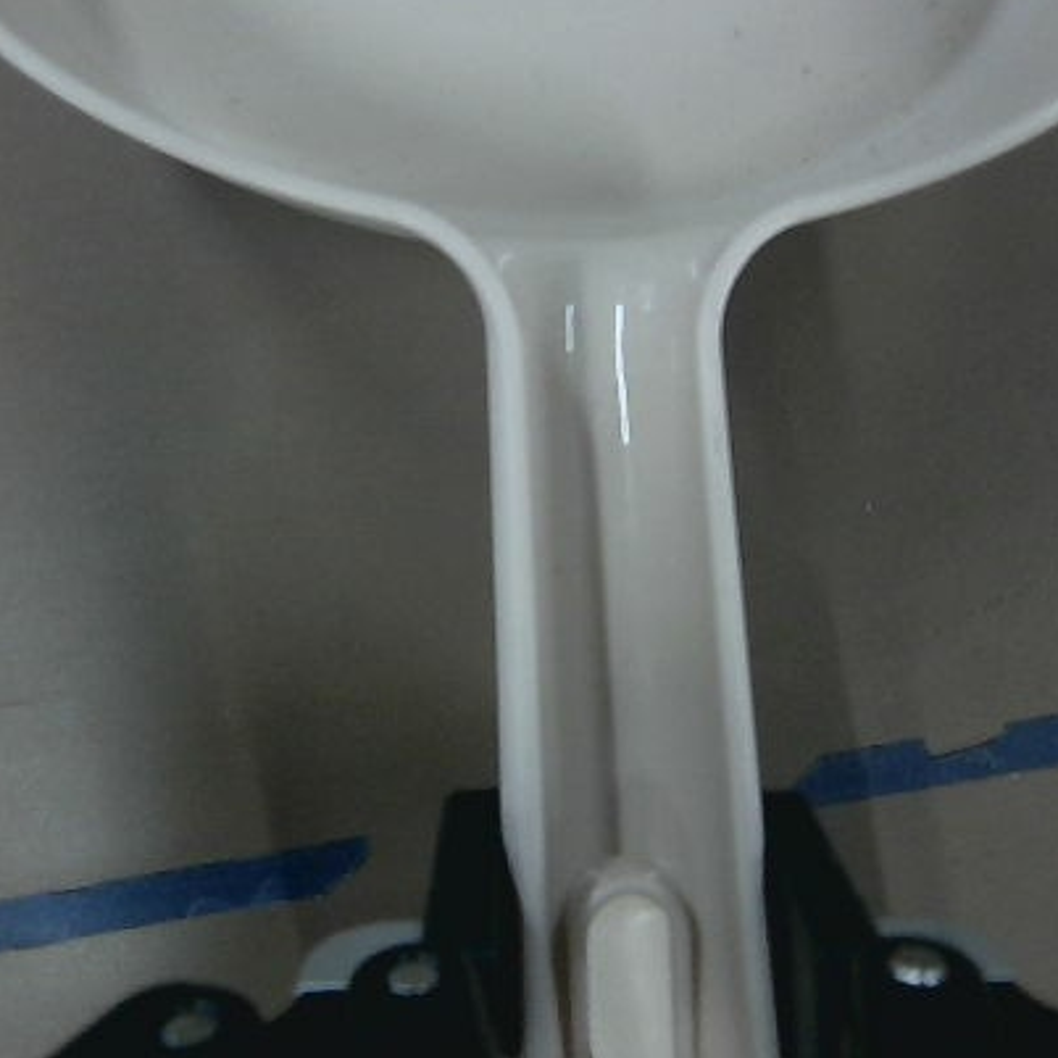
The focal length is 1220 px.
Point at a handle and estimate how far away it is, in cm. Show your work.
Location: (625, 688)
Opposite edges: (597, 248), (643, 1004)
Apparent size = √((643 − 597)² + (1004 − 248)²) = 757 px
Actual size ≈ 9.9 cm
Depth = focal length × actual size ÷ apparent size = 1220 × 9.9 ÷ 757 = 16.0 cm
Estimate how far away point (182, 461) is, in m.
0.24
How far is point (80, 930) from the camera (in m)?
0.24
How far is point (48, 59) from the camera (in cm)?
18.8
